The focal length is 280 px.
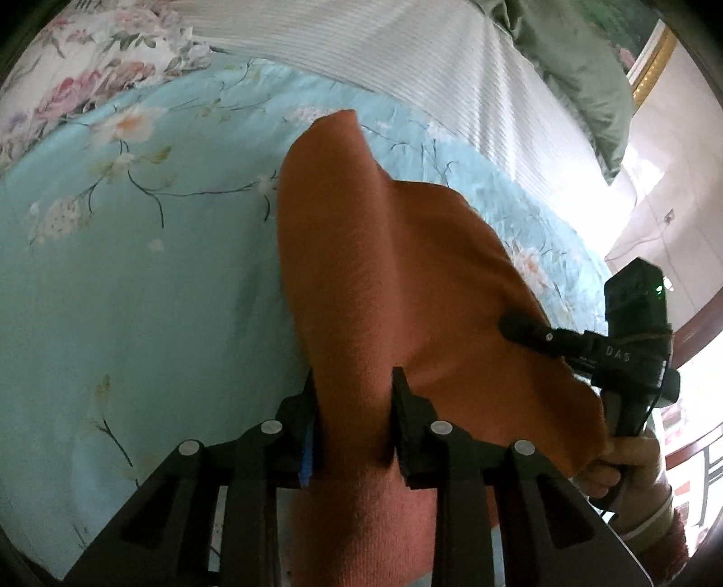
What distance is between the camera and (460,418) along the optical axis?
141 mm

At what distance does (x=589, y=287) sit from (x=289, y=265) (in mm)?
634

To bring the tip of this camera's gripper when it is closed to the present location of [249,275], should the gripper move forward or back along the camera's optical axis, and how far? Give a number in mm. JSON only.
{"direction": "forward", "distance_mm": 24}

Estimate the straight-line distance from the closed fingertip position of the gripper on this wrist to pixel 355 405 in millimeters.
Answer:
39

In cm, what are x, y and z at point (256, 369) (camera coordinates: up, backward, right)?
(-3.2, -12.7, -4.9)

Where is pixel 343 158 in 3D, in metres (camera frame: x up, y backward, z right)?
(0.085, -0.146, -0.008)

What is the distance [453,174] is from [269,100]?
10.86 inches

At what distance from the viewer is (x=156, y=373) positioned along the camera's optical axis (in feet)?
0.337

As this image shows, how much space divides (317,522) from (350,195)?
148mm

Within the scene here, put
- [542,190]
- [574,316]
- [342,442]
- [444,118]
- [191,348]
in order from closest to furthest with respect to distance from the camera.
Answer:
[342,442] < [191,348] < [574,316] < [444,118] < [542,190]

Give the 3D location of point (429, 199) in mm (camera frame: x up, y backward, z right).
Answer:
(89, -219, 61)

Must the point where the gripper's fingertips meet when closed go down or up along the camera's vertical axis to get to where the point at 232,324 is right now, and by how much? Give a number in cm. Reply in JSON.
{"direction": "up", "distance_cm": 2.4}

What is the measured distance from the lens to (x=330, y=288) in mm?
116

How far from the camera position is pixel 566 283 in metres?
0.395

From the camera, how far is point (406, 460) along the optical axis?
0.222 ft

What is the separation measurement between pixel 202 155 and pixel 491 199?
0.407m

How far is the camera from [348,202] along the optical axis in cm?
13.4

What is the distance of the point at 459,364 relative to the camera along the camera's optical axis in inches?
6.20

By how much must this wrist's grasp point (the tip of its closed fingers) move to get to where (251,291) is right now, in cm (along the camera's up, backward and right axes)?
(4.2, -1.9, -6.0)

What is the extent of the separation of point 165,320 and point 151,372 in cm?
2.9

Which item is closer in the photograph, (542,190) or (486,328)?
(486,328)

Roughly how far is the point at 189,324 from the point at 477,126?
580mm

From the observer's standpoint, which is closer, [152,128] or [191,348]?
[191,348]

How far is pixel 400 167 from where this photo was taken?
30.9 centimetres

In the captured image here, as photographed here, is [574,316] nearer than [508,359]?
No

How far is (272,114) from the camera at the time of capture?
257 mm

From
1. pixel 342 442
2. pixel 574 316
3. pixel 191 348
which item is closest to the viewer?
pixel 342 442
